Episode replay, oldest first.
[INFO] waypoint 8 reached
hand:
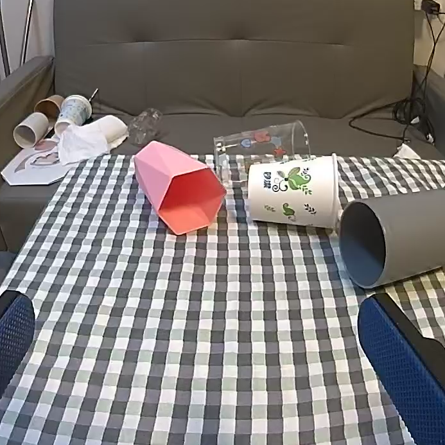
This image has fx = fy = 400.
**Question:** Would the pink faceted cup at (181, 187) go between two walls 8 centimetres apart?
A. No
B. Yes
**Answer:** B.

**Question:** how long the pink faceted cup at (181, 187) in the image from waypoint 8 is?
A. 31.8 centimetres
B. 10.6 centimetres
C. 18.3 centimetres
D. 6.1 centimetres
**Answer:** B.

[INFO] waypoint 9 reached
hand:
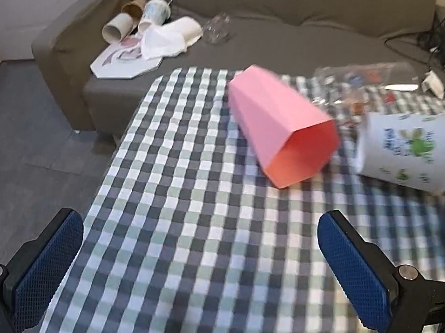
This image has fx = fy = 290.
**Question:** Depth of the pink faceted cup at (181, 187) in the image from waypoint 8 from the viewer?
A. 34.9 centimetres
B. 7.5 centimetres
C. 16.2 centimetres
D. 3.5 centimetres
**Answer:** A.

